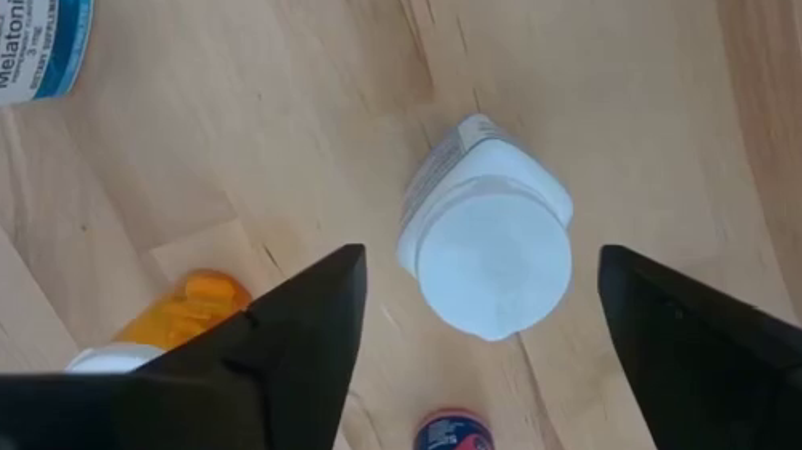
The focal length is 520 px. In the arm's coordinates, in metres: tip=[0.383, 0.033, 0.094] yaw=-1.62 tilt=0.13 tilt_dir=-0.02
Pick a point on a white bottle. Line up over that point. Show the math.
White bottle: at (485, 231)
Spot straight below the gripper: (483, 237)
Error right in the image ≈ 0.000 m
Error up in the image ≈ 0.001 m
Image right, in the arm's axes = (cos(yaw), sin(yaw)) = (cos(-1.62), sin(-1.62)) = (-0.049, -0.999)
Image up, in the arm's axes = (-sin(yaw), cos(yaw)) = (0.999, -0.049)
Move = error right × image right + error up × image up = 0.000 × (-0.049, -0.999) + 0.001 × (0.999, -0.049) = (0.001, 0.000) m
Target = tip + move = (0.383, 0.033) + (0.001, 0.000) = (0.384, 0.033) m
Length of the move = √(0.001² + 0.000²) = 0.001 m
Lined up before moving (within 0.02 m)? 0.001 < 0.02, so yes
